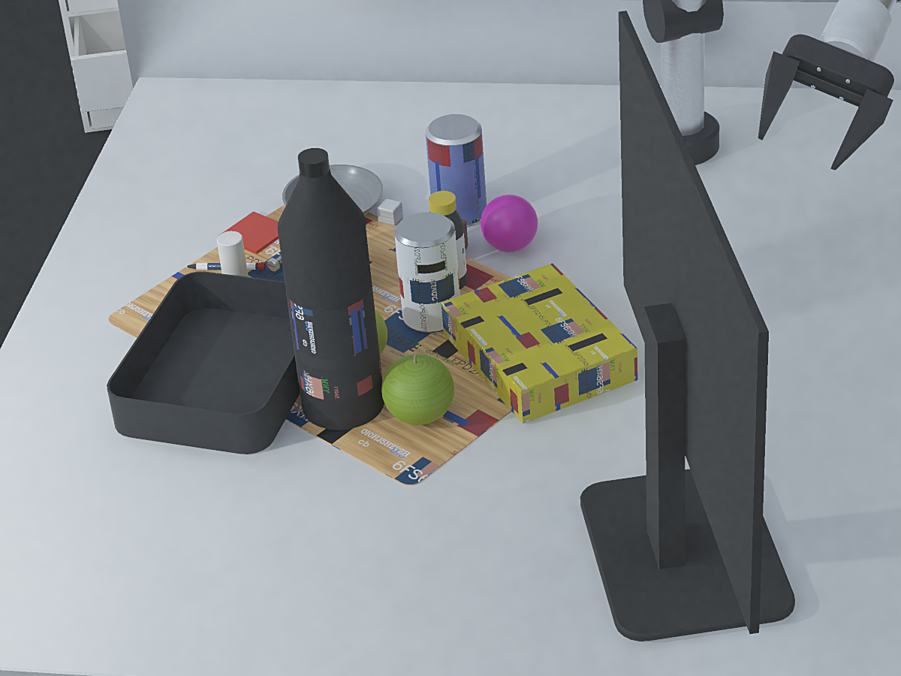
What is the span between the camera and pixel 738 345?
1625mm

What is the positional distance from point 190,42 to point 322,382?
78.6 cm

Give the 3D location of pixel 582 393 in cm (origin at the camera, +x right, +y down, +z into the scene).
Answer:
(13.9, 5.9, 221.0)

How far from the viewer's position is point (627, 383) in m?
2.233

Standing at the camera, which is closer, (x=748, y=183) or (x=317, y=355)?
(x=317, y=355)

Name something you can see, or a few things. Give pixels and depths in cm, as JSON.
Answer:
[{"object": "can", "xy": [458, 163], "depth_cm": 243.5}, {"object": "pen", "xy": [218, 266], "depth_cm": 244.8}]

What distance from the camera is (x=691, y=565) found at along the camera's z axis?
1.996 meters

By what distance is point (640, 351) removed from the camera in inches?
89.81

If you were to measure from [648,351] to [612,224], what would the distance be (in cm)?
61.0

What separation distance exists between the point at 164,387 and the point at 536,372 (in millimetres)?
410

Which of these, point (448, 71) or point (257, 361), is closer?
point (257, 361)

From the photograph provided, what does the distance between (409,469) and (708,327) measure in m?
0.505

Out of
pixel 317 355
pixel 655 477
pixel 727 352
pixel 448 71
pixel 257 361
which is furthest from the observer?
pixel 448 71

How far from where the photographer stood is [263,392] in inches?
88.94

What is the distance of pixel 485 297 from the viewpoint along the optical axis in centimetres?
229.9

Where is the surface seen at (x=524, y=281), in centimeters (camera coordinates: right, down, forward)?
(8.2, -6.3, 231.9)

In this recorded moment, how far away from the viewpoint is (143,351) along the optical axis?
228.3 cm

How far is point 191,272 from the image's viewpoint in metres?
2.454
